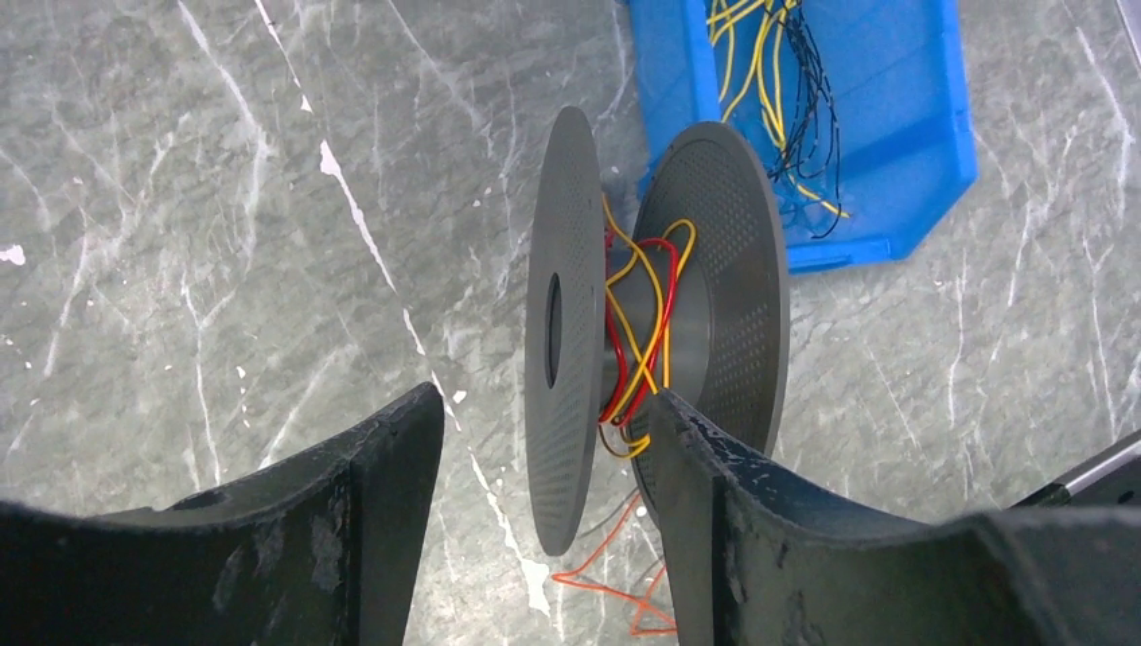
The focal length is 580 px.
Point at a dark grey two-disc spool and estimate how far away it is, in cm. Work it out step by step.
Pixel: (568, 249)
Edges: (559, 553), (569, 108)
Size in the image = sqrt((569 - 559)**2 + (553 - 108)**2) = 445 px
Physical size ~ 17.0 cm
Depth = focal length * physical size / size in the image = 580 * 17.0 / 445 = 22.2 cm
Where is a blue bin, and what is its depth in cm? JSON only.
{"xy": [890, 46], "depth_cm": 33.8}
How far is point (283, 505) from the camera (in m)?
0.073
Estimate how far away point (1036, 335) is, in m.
0.442
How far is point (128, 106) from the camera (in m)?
0.334
